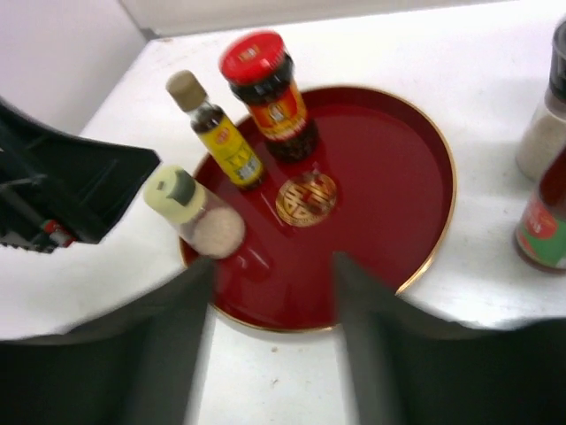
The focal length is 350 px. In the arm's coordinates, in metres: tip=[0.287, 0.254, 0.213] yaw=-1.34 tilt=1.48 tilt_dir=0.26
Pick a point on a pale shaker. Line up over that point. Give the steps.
Pale shaker: at (541, 133)
Where the gripper would land: (358, 355)
Offset right in the picture ~ 0.178 m
Offset up in the picture ~ 0.142 m
Picture right, in the arm's axes = (cos(yaw), sin(yaw)) = (cos(-1.34), sin(-1.34)) = (0.229, -0.973)
Picture up, in the arm's axes = (-sin(yaw), cos(yaw)) = (0.973, 0.229)
Move = offset right * picture right + offset up * picture up = 0.178 * (0.229, -0.973) + 0.142 * (0.973, 0.229) = (0.179, -0.141) m
Goal = tip + move = (0.287, 0.254) + (0.179, -0.141) = (0.466, 0.113) m
Length of the move = sqrt(0.179**2 + (-0.141)**2) = 0.228 m
Lined up before the move (within 0.02 m)? 0.228 >= 0.02, so no
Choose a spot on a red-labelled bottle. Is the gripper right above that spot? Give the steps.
Red-labelled bottle: at (544, 221)
Where the gripper would land: (358, 355)
Offset right in the picture ~ 0.146 m
Offset up in the picture ~ 0.057 m
Picture right, in the arm's axes = (cos(yaw), sin(yaw)) = (cos(-1.34), sin(-1.34)) = (0.229, -0.973)
Picture up, in the arm's axes = (-sin(yaw), cos(yaw)) = (0.973, 0.229)
Move = offset right * picture right + offset up * picture up = 0.146 * (0.229, -0.973) + 0.057 * (0.973, 0.229) = (0.089, -0.129) m
Goal = tip + move = (0.287, 0.254) + (0.089, -0.129) = (0.376, 0.125) m
Length of the move = sqrt(0.089**2 + (-0.129)**2) = 0.157 m
Lined up (within 0.02 m)? 0.157 >= 0.02, so no
